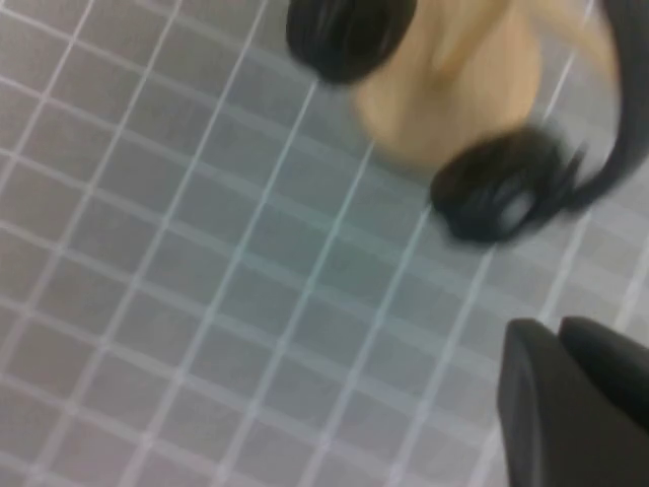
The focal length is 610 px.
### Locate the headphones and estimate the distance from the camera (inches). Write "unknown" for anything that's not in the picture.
<497, 194>, 11.8 inches

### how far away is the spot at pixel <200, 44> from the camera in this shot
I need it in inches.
approximately 15.6 inches

